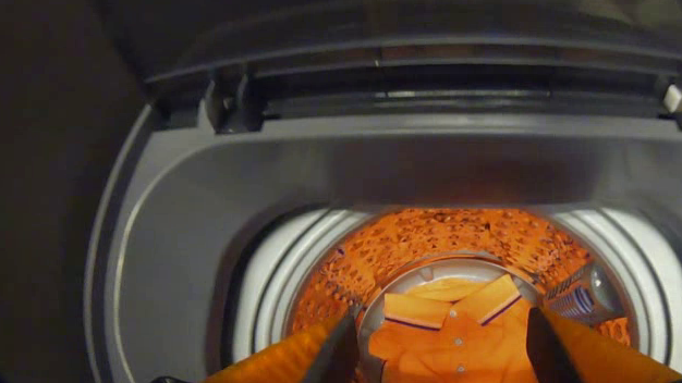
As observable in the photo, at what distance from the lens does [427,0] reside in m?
0.111

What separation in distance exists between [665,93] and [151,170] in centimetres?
26.6

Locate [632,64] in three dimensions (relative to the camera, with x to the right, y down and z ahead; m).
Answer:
(0.126, -0.067, 0.106)

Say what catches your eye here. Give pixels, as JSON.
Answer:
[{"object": "clothes", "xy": [448, 359]}, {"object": "white ring", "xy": [279, 279]}, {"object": "small pale ribbed fitting", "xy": [582, 298]}, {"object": "washing machine", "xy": [170, 257]}, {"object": "drum", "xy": [433, 241]}]

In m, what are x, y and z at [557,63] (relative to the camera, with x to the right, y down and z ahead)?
(0.091, -0.065, 0.122)

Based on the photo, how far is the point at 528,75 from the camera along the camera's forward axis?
133 millimetres

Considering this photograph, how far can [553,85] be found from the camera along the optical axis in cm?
13.4

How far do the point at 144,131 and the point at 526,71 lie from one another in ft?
0.676

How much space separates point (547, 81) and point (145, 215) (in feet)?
0.682

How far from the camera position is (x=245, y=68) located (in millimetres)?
158

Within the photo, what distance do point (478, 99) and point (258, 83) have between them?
0.108 metres

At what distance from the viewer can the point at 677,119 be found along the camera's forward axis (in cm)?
10.5

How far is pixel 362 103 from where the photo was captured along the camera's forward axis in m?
0.163

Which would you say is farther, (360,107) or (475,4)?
(360,107)

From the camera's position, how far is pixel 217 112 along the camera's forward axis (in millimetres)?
165

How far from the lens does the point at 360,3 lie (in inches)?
4.67
